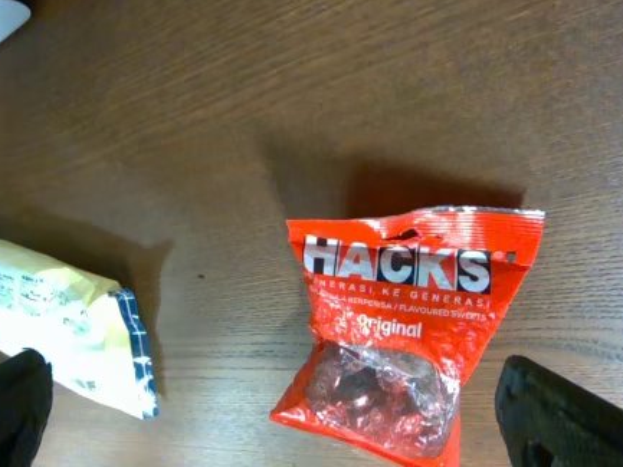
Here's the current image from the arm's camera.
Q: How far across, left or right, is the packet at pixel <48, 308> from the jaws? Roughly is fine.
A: 17 centimeters to the left
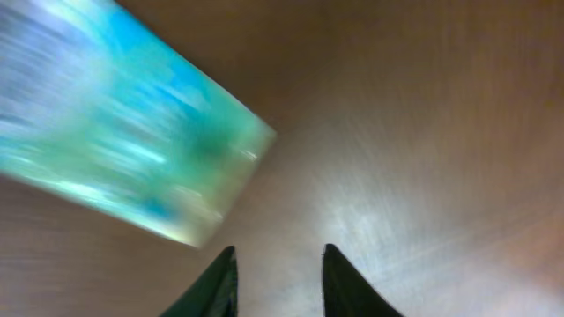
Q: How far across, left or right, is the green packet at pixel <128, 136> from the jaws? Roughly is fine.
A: 6 centimeters to the left
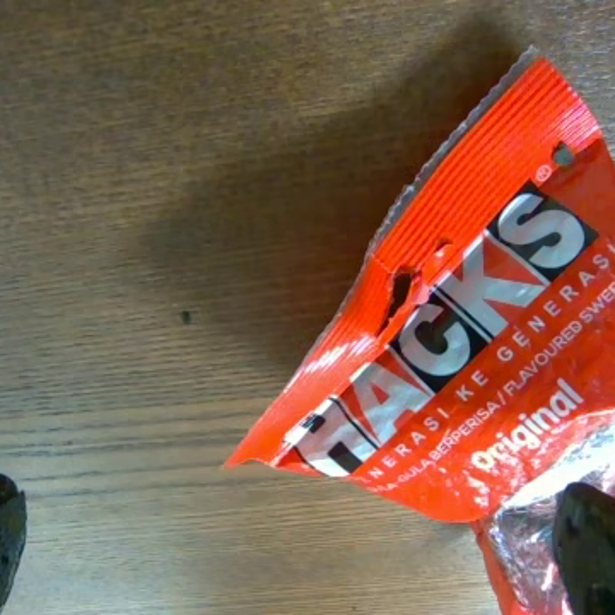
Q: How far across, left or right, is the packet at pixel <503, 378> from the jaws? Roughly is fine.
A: 5 centimeters to the right
